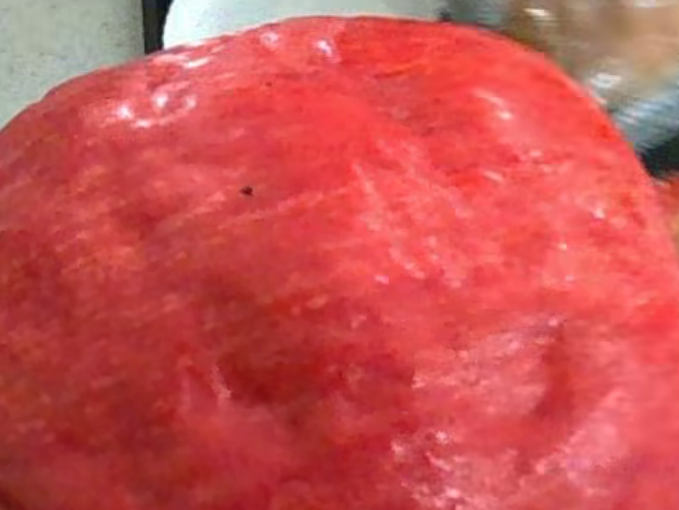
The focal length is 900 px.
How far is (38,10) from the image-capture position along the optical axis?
1.278ft

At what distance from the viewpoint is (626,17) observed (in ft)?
0.999

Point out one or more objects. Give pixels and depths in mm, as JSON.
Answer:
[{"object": "wrapped snack", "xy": [603, 7], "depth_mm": 306}]

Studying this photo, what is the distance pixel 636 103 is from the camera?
11.88 inches

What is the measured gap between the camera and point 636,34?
11.95 inches

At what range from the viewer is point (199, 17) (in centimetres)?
36.4
